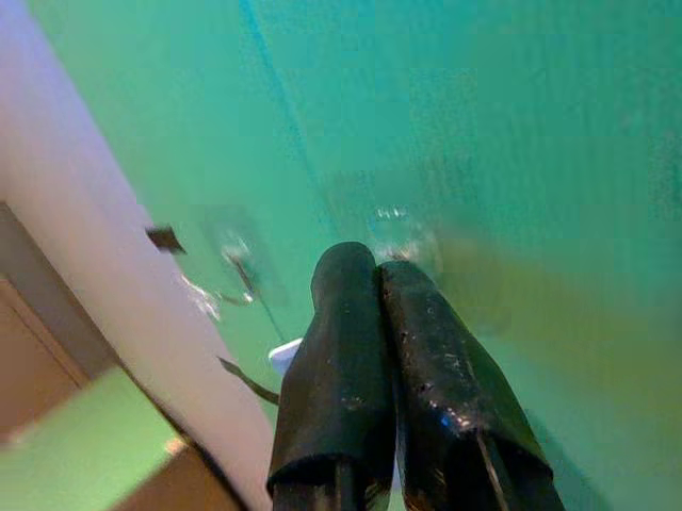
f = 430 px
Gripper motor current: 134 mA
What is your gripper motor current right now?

134 mA

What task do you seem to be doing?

Unclear; perhaps reaching toward the green surface.

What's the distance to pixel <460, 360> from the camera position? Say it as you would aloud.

Sixty-four millimetres

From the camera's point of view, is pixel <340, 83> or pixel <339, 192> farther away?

Pixel <339, 192>

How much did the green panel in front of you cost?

I can't tell from a photo.

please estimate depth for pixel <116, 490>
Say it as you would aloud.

Six hundred ninety-two millimetres

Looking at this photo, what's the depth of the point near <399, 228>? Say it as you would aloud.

One hundred nineteen millimetres

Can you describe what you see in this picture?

My two dark gripper fingers are close together in front of a green surface with some clear, shiny patches on it, and a pale edge and brownish areas show at the left.

